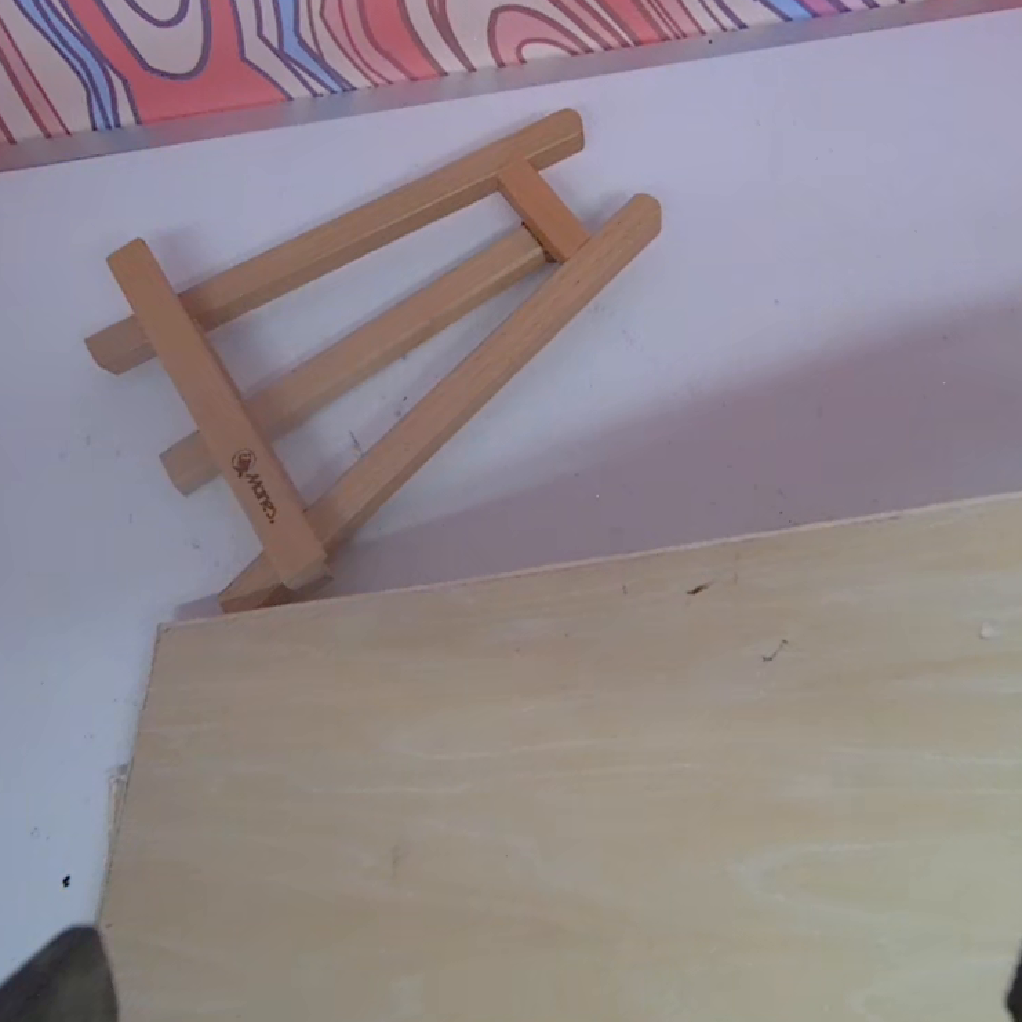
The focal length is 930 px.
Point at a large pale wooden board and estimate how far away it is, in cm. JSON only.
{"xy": [588, 872], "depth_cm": 28.8}
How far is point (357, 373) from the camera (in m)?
0.47
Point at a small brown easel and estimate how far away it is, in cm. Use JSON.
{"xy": [239, 418], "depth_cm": 41.1}
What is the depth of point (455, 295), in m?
0.48
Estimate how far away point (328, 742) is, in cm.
33.8
